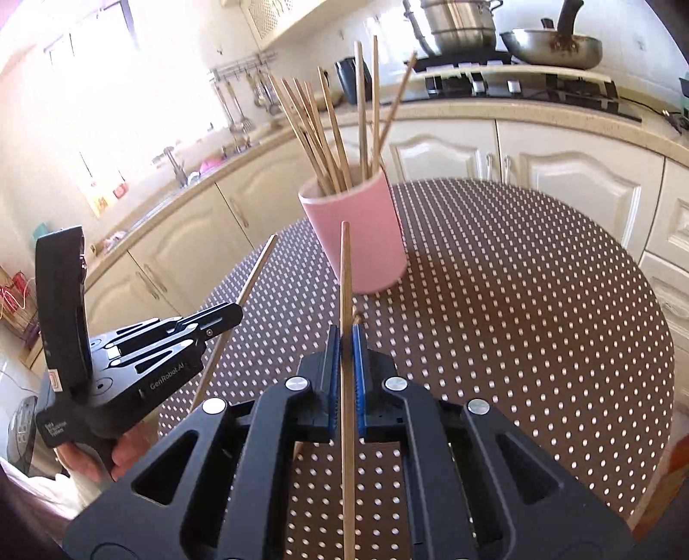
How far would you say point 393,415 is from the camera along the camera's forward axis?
2.70 inches

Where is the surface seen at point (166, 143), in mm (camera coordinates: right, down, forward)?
(-1052, -714, 1186)

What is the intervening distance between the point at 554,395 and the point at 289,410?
0.187 meters

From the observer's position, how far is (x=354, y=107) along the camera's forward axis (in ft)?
3.021

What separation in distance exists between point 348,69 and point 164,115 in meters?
1.092

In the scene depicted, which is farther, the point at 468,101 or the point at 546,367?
the point at 468,101

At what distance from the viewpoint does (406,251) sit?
30.7 cm

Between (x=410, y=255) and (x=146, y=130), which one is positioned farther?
(x=146, y=130)

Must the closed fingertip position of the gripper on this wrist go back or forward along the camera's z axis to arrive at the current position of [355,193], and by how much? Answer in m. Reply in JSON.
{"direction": "forward", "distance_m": 0.080}

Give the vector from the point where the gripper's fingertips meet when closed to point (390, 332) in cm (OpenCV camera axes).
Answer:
(3.9, 2.4, 10.1)

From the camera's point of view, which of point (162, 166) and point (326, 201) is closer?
point (326, 201)

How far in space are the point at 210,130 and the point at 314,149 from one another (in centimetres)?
148.7

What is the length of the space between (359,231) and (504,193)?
252 millimetres

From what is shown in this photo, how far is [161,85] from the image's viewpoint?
1.018m

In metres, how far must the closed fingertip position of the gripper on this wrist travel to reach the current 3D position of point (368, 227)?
0.122

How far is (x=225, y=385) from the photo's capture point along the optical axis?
238 millimetres

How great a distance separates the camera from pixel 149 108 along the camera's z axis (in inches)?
40.79

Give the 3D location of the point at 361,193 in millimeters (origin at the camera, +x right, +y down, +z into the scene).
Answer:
(13, -58, 211)

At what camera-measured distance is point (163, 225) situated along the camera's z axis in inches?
31.74

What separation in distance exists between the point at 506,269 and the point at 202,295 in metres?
1.073

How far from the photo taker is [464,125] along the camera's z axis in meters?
0.529

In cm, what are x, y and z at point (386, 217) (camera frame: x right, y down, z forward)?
(3.7, -4.2, 23.5)

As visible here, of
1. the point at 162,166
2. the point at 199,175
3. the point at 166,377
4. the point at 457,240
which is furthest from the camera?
the point at 162,166

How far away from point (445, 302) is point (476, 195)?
0.666ft

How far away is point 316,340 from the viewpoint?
0.818 feet

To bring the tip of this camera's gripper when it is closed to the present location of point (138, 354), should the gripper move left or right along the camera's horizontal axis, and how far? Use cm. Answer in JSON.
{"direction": "left", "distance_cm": 11.9}

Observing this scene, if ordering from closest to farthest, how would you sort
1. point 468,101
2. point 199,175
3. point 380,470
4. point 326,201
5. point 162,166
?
point 380,470 → point 326,201 → point 468,101 → point 199,175 → point 162,166
